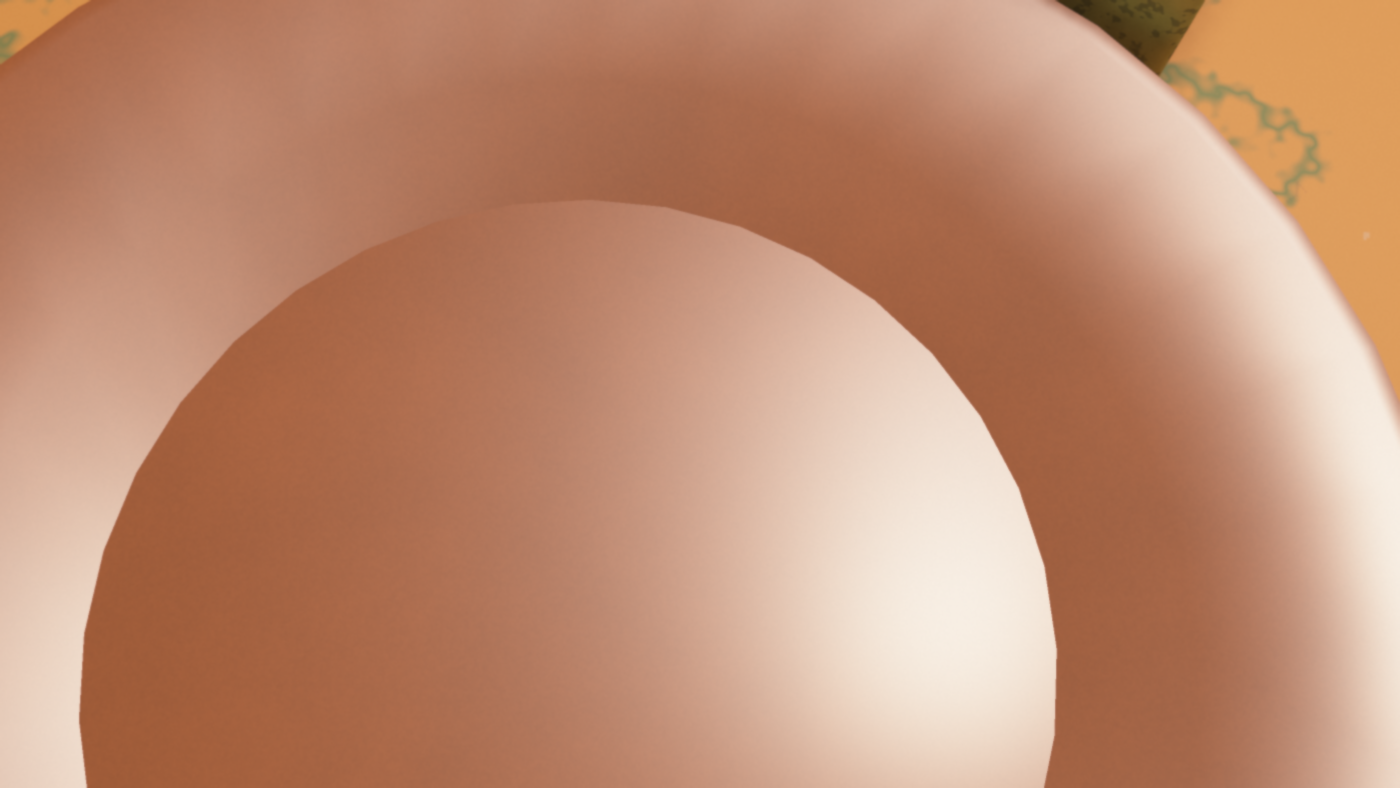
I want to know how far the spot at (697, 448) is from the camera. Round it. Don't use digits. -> twenty-two centimetres
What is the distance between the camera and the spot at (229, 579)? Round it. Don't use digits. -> twenty-two centimetres
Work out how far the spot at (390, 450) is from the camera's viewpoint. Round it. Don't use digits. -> twenty-two centimetres
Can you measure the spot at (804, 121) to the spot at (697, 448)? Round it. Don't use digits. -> six centimetres
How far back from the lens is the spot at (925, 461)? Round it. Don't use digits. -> twenty-two centimetres
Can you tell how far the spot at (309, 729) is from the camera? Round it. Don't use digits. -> twenty-one centimetres
